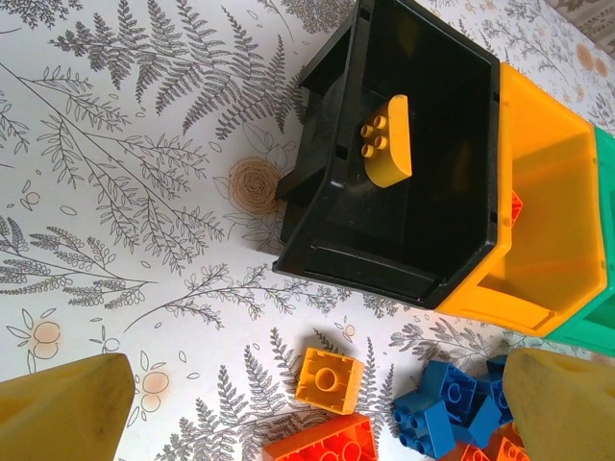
Operator: Find the distance between the black bin near (x=327, y=182) and the camera. Use a full sentence.
Robot: The estimated depth of the black bin near (x=327, y=182) from the camera is 17.9 centimetres.
Operator: What depth does the camera see the spot at pixel (x=423, y=244) at? Use a full sentence.
Robot: Seen from the camera, the spot at pixel (x=423, y=244) lies at a depth of 27.0 centimetres.
Operator: Distance of the spot at pixel (x=344, y=333) from camera < 50 centimetres?
Robot: yep
Operator: closest to cam between the spot at pixel (x=273, y=141) and the spot at pixel (x=339, y=443)? Use a full sentence.
Robot: Looking at the spot at pixel (x=273, y=141) and the spot at pixel (x=339, y=443), what sits nearer the lens is the spot at pixel (x=339, y=443).
Operator: is the spot at pixel (x=308, y=153) further away than 12 centimetres from cam
Robot: yep
